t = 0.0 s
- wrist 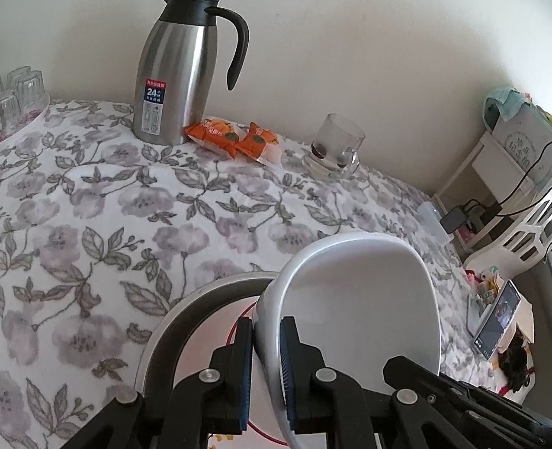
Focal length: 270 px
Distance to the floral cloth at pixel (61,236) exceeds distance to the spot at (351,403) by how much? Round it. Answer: 18 cm
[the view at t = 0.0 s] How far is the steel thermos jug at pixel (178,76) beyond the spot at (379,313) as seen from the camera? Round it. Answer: 19 cm
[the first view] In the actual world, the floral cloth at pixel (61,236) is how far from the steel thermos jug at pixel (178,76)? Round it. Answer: 28 cm
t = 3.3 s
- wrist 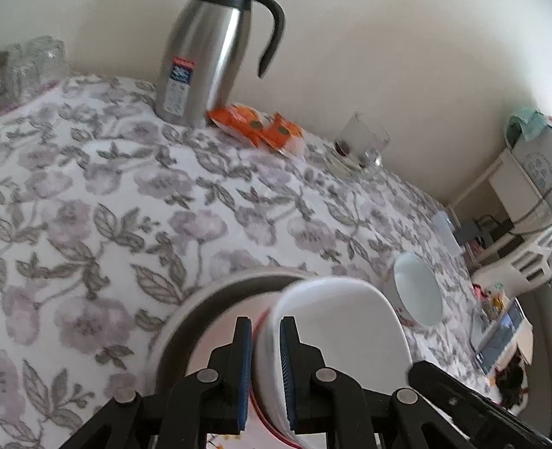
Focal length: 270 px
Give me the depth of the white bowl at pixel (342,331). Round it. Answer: 16 cm
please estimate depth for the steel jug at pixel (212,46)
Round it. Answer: 32 cm
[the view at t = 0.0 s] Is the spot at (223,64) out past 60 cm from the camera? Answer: no
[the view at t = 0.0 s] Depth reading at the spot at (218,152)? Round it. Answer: 44 cm
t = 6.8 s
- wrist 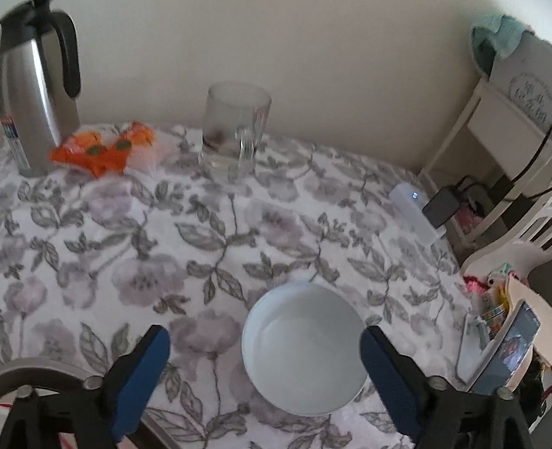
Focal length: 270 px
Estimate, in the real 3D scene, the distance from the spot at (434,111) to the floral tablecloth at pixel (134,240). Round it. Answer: 59 cm
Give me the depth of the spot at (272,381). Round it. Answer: 20 cm
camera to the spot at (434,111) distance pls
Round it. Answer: 46 cm
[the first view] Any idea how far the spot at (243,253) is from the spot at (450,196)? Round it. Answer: 74 cm
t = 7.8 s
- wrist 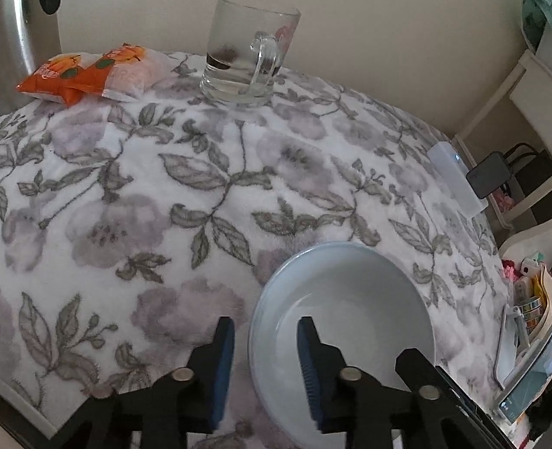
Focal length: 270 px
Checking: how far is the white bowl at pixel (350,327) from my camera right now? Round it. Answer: 15 cm
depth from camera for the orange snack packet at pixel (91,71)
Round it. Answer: 19 cm
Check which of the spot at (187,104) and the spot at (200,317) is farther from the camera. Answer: the spot at (187,104)
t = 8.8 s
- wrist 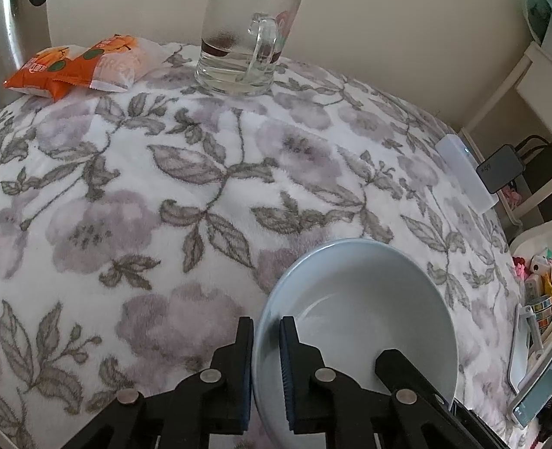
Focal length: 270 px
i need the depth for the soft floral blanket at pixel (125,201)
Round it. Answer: 15 cm
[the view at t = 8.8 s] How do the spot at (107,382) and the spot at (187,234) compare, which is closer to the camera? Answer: the spot at (107,382)
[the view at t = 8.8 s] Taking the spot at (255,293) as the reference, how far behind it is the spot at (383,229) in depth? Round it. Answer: 5 cm
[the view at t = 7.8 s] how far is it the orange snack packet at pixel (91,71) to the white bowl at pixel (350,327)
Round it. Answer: 33 cm
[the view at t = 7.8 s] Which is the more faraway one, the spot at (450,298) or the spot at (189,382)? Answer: the spot at (450,298)
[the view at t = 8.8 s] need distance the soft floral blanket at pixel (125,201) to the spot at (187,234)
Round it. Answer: 5 cm
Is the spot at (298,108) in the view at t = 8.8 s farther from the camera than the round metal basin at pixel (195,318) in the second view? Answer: yes
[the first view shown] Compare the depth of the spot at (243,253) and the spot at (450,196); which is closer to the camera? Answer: the spot at (243,253)
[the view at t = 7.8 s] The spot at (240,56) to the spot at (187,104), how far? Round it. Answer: 7 cm
